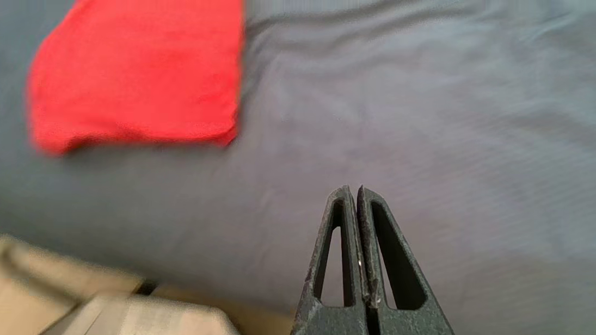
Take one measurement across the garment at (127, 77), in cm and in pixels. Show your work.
Real size ≈ 23.0 cm
Edge pixels: (28, 77), (240, 77)
Size in the image = 240 - 28 = 212 px
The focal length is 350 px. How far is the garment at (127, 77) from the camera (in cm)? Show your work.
Distance = focal length × real size / size in the image = 350 × 23.0 / 212 = 38.0 cm
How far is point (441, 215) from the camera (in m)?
0.344
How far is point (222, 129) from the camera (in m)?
0.363
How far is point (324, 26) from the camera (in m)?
0.435
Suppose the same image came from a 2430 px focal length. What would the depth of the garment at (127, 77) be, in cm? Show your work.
Distance = focal length × real size / size in the image = 2430 × 23.0 / 212 = 263.6 cm
